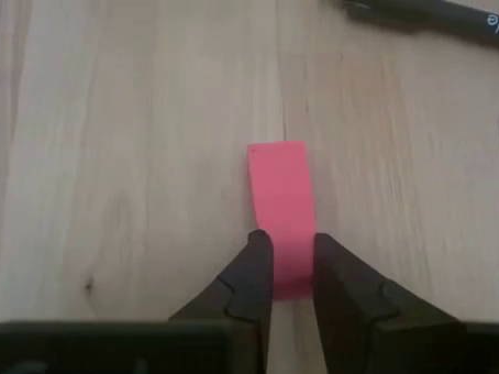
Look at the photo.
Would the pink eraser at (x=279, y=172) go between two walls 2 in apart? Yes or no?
yes
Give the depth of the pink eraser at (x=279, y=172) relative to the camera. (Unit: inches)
4.5 in
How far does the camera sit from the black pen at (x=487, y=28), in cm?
13.4 cm
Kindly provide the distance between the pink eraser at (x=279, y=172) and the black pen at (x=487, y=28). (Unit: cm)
10.0 cm
